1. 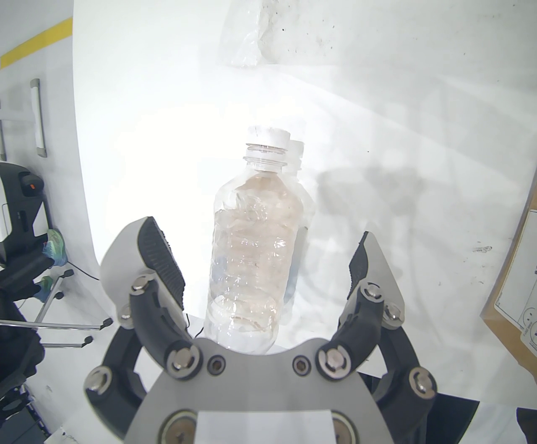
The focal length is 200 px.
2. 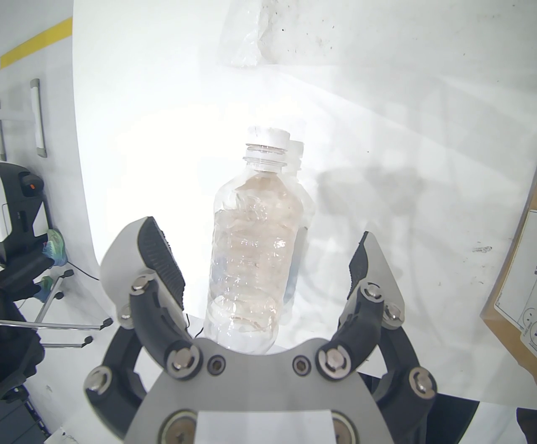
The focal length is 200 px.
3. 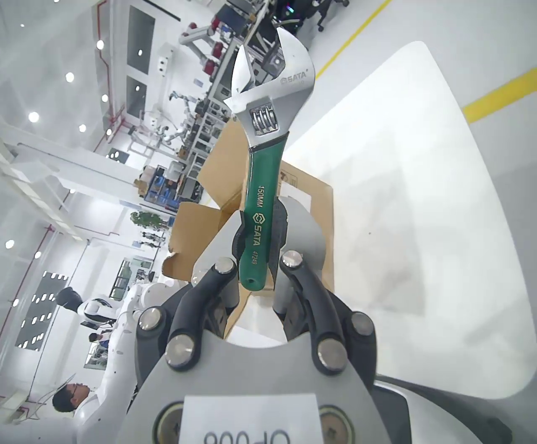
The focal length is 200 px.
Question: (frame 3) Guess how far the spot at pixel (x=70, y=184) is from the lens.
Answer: 461.8 cm.

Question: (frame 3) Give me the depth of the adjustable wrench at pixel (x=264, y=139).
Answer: 11.6 cm.

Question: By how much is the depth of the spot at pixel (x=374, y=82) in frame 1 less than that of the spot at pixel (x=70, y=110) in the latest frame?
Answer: 435.0 cm.

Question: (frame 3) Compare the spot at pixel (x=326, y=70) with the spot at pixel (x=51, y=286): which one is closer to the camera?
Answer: The spot at pixel (x=326, y=70).

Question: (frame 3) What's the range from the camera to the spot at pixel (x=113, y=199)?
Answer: 510.0 cm.

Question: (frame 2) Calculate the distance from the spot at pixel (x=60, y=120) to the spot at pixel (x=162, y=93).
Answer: 146.0 cm.

